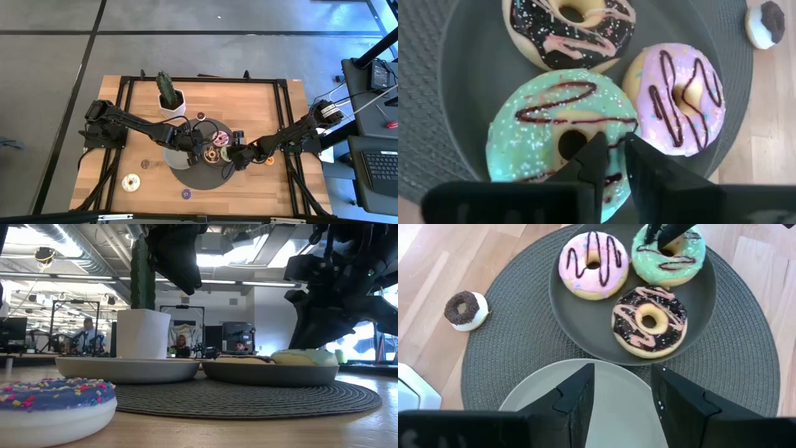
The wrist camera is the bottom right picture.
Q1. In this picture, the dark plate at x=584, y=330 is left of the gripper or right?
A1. left

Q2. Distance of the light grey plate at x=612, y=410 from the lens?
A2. 0.221 m

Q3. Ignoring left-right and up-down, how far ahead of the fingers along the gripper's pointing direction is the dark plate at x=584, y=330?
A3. 0.129 m

